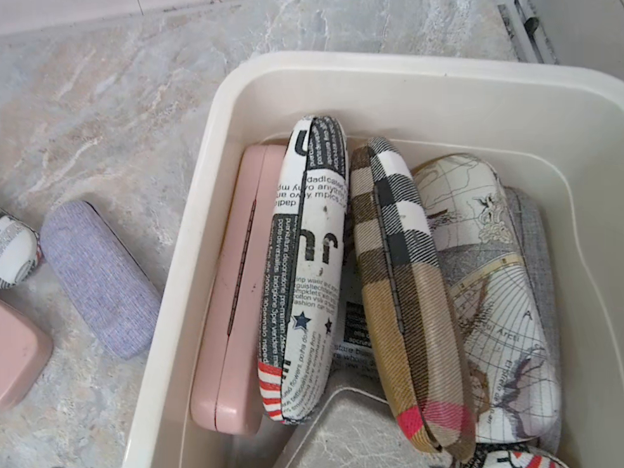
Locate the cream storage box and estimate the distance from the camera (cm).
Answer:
(375, 68), 25.8 cm

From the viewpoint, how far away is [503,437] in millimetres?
226

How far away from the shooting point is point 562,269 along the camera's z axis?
27.8 centimetres

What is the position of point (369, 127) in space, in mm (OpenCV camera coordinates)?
(34, -64, 290)

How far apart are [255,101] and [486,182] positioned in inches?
5.70

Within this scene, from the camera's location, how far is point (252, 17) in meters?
0.52

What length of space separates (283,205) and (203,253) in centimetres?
4.8

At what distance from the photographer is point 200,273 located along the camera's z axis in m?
0.21

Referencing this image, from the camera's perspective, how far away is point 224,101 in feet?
0.80

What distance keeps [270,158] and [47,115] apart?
0.35m

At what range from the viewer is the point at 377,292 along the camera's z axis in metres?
0.21

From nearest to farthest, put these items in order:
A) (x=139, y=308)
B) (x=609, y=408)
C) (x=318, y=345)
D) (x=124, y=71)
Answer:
1. (x=318, y=345)
2. (x=609, y=408)
3. (x=139, y=308)
4. (x=124, y=71)

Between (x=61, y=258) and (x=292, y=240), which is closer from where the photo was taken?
(x=292, y=240)

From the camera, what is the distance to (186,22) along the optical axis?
51.3cm

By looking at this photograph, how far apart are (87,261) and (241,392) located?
226 millimetres

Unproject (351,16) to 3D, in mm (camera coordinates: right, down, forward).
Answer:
(41, -234, 516)

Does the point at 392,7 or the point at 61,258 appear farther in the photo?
the point at 392,7

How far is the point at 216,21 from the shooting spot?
1.686 feet
